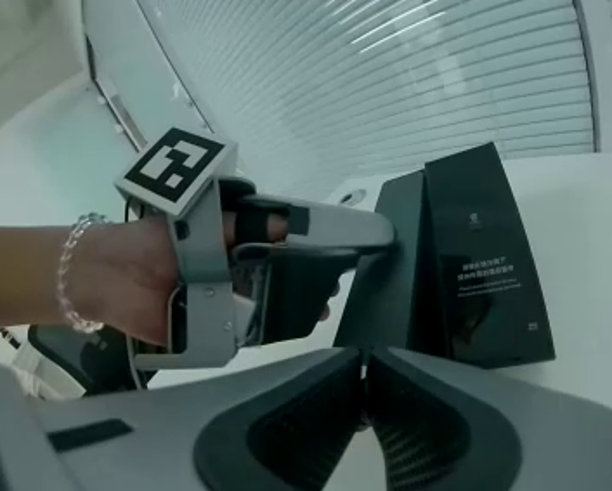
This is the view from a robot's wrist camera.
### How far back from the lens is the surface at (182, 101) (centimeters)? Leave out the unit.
92.0

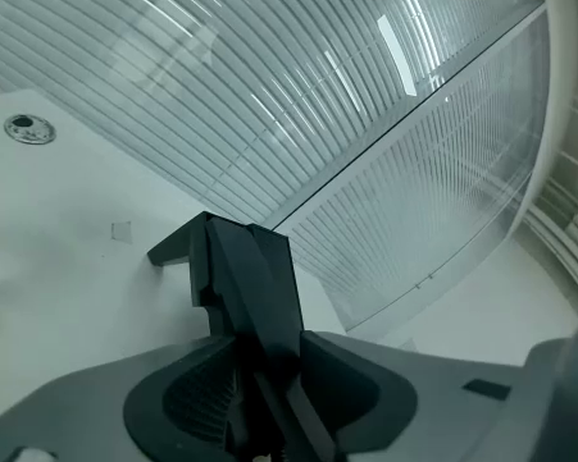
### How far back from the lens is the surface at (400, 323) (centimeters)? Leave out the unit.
160.1

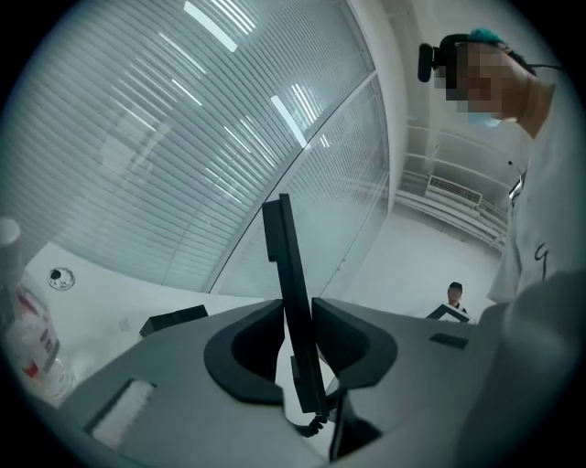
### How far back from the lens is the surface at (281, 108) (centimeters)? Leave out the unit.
36.0

